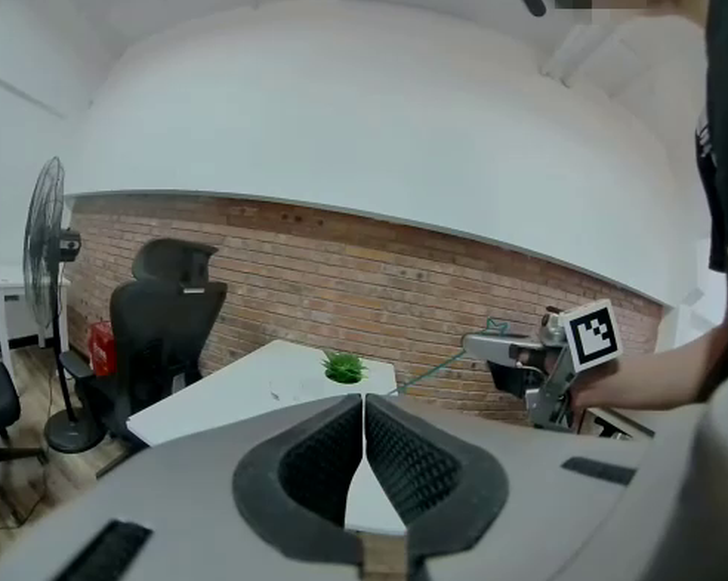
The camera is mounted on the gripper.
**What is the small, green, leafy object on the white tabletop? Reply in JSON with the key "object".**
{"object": "plant"}

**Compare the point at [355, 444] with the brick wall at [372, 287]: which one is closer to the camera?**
The point at [355, 444]

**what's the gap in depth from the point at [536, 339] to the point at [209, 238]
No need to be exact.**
0.82 m

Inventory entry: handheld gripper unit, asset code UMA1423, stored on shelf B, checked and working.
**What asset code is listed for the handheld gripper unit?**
The asset code listed is UMA1423.

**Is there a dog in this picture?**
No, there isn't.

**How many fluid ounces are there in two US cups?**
16 fluid ounces

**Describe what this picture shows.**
A gripper's dark jaws point toward a white table with a small green plant, in a room with a brick wall, a standing fan, a black office chair and a person's arm at the right beside a device with a square black-and-white marker.

